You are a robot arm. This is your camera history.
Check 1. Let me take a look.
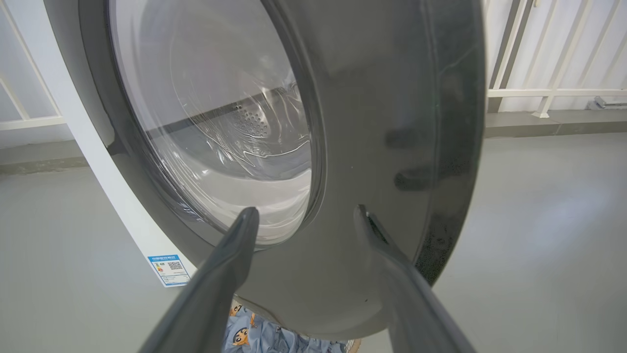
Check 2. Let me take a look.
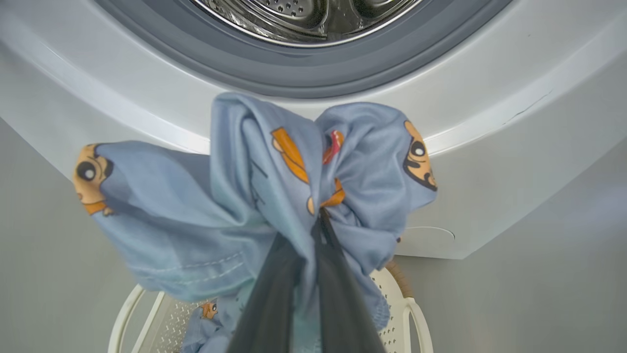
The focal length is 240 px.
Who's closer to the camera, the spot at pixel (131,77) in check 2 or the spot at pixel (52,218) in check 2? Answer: the spot at pixel (131,77) in check 2
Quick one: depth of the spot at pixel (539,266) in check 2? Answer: about 1.4 feet
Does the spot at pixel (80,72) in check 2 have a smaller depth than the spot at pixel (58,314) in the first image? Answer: yes
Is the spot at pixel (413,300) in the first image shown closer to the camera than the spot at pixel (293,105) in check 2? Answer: yes
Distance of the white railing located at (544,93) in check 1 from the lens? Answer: about 4.4 feet
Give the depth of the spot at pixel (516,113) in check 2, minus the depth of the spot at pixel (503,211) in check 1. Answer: -2.0 feet
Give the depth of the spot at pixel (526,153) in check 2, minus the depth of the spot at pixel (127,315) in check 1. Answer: -1.1 feet
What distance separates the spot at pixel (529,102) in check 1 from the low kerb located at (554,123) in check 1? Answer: about 0.6 feet
